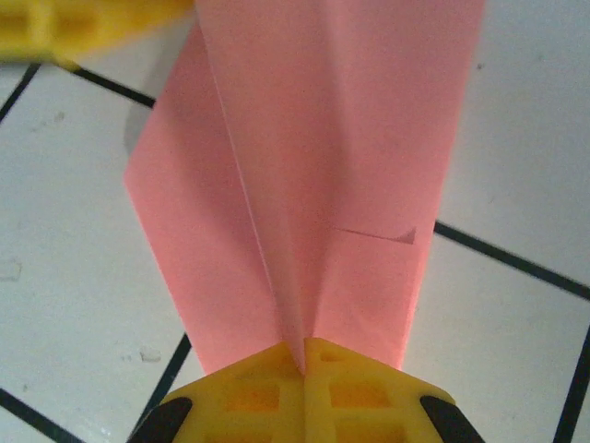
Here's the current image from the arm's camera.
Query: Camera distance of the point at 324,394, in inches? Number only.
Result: 2.5
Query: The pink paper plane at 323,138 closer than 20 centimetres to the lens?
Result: yes
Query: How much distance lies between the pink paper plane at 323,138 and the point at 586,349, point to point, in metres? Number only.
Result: 0.094
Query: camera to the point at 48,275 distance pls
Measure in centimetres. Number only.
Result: 11.3
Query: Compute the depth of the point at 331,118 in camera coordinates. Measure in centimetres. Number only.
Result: 11.5
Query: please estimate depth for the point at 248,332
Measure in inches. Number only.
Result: 4.1
